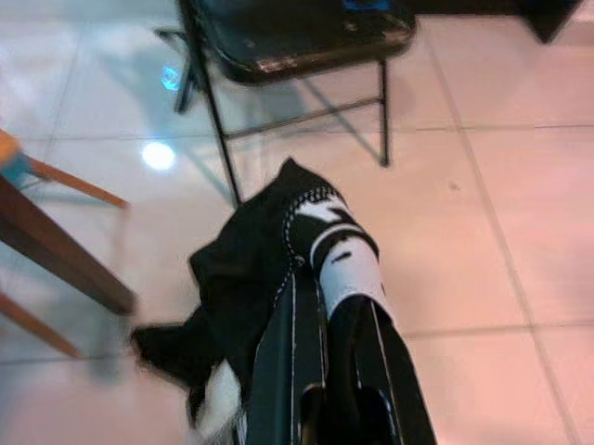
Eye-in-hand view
The z-distance from the camera to pixel <251, 158> is 982 millimeters.
Judging by eye, pixel <120, 283> is 764 millimeters from the camera.
Pixel <551, 216> and pixel <332, 335> differ in depth, and the closer of them is pixel <332, 335>.
The distance from the camera to pixel <442, 190> comes out to 979 millimeters.
The estimated depth of pixel <168, 146> from the camera is 972 millimeters.
